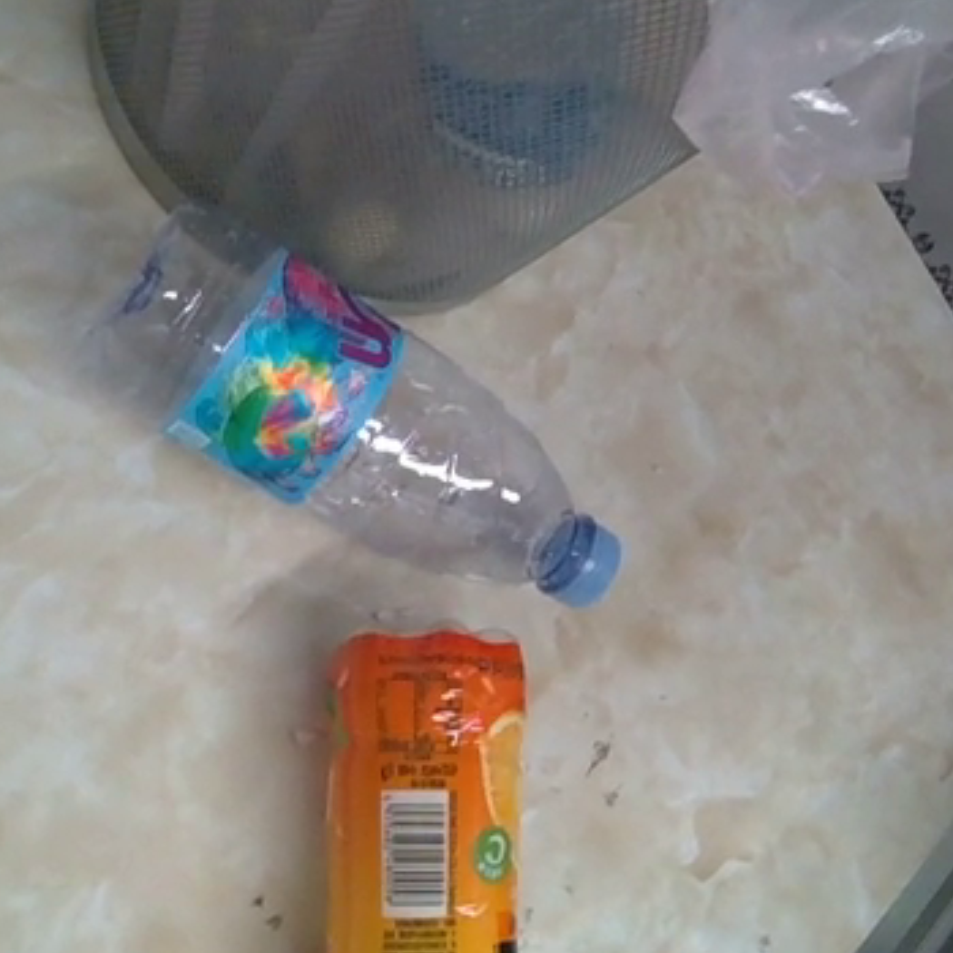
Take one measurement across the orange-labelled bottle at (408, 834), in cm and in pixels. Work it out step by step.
Actual size ≈ 5.5 cm
Endpoints: (328, 834), (515, 834)
Apparent size = 515 - 328 = 187 px
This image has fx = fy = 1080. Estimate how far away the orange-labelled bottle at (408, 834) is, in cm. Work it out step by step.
Depth = focal length × actual size / apparent size = 1080 × 5.5 / 187 = 31.8 cm
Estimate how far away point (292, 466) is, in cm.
33.1
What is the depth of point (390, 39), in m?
0.292
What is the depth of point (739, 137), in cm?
26.6
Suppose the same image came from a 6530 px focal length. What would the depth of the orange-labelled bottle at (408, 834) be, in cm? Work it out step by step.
Depth = focal length × actual size / apparent size = 6530 × 5.5 / 187 = 192.1 cm
